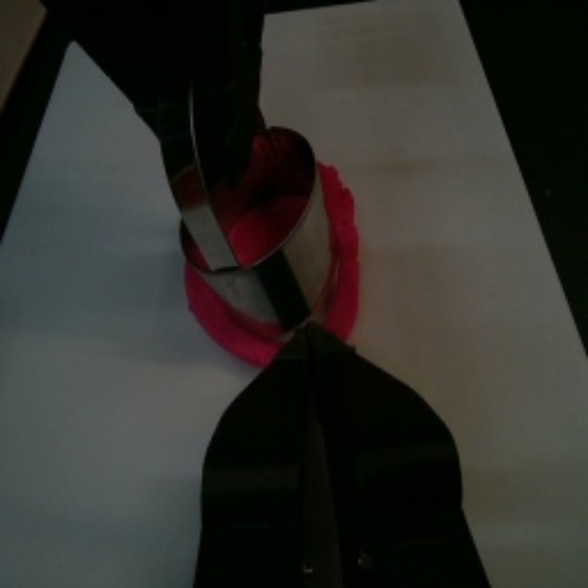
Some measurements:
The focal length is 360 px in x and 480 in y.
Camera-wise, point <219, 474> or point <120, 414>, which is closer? point <219, 474>
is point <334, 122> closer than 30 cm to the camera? yes
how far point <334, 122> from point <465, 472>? 13.1 cm
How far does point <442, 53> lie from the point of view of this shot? 19.4 cm
